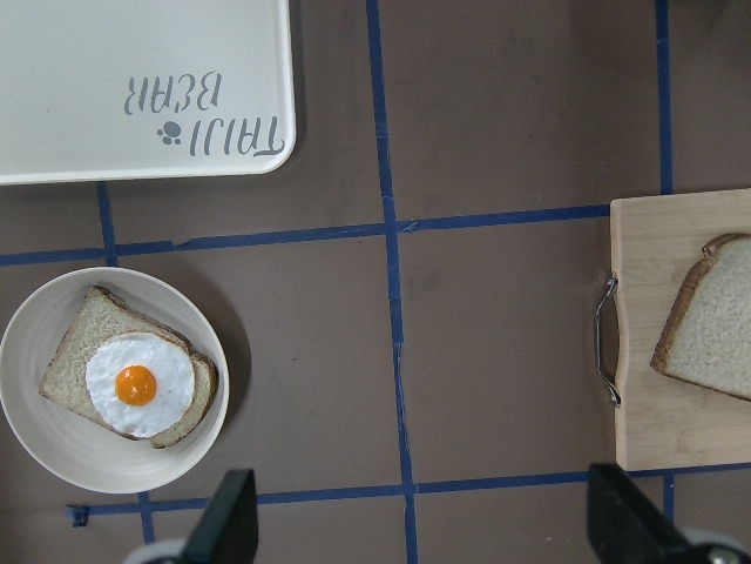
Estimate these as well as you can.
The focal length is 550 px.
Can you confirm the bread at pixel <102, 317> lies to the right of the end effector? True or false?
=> false
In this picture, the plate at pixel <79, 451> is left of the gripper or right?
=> left
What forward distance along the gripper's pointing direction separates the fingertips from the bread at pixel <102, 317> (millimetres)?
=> 299
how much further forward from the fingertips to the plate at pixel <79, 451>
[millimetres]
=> 309
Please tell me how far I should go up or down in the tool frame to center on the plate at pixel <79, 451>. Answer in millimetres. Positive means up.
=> -128
